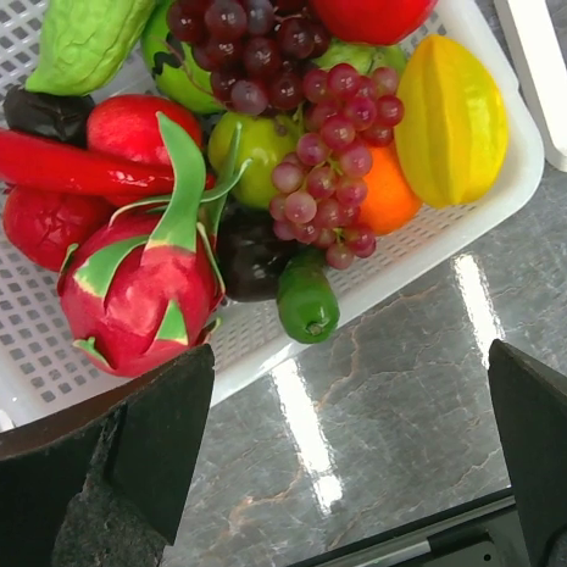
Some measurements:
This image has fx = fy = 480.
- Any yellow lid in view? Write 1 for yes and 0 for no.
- 0
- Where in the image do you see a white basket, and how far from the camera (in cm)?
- (384,262), 29.8 cm
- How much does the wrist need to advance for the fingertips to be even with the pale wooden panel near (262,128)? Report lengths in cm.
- This photo doesn't show any pale wooden panel.
